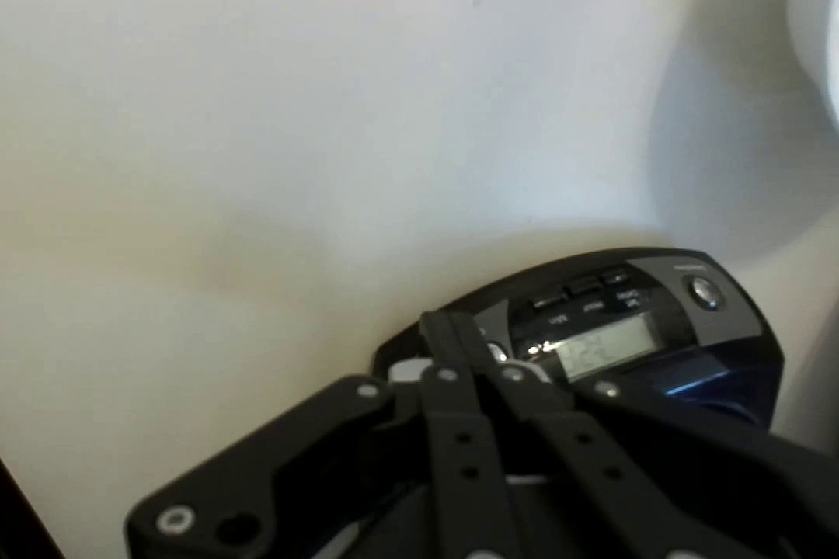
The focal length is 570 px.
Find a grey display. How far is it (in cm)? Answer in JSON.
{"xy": [608, 345], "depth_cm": 18.1}
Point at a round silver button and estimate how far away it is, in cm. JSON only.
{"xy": [706, 293], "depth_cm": 19.3}
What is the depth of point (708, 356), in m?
0.182
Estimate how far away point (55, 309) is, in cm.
15.4
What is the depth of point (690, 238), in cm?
22.5
